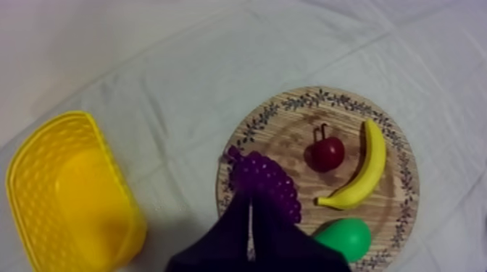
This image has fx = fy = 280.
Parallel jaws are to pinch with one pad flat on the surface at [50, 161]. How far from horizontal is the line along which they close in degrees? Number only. 5
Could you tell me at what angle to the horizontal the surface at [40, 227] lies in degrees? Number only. 83
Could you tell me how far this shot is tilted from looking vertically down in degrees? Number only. 18
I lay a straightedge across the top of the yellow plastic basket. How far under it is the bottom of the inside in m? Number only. 0.110
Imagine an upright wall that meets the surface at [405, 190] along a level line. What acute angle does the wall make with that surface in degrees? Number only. 82
